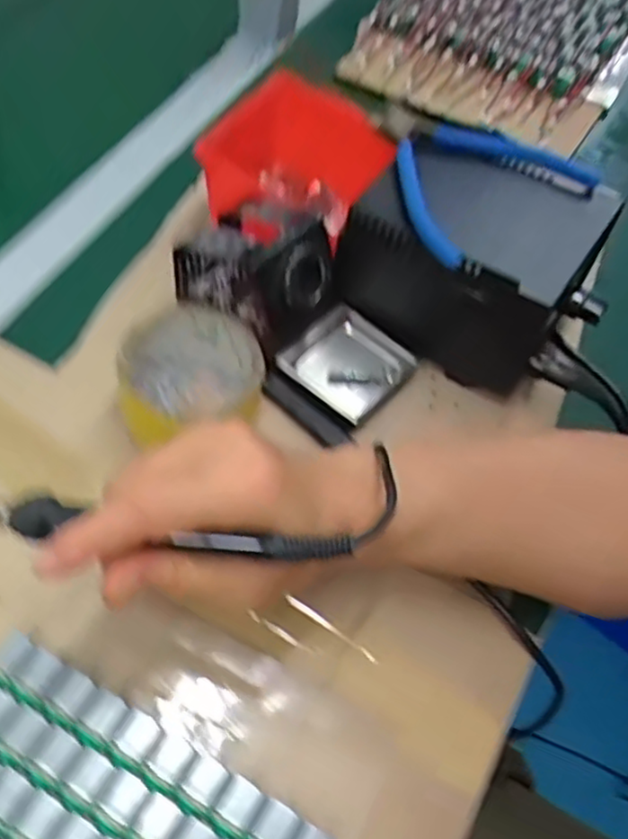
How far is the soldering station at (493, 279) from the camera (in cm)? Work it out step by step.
Edge pixels: (343, 233), (588, 314)
True span: about 16.9 cm
Span in pixels = sqrt((588 - 343)^2 + (314 - 233)^2) = 258 px
Focal length: about 710 px
Depth = focal length * true span / span in pixels = 710 * 16.9 / 258 = 46.5 cm
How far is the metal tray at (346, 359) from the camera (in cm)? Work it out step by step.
Edge pixels: (306, 331), (392, 397)
True span: about 7.2 cm
Span in pixels = sqrt((392 - 306)^2 + (397 - 331)^2) = 108 px
Depth = focal length * true span / span in pixels = 710 * 7.2 / 108 = 47.3 cm
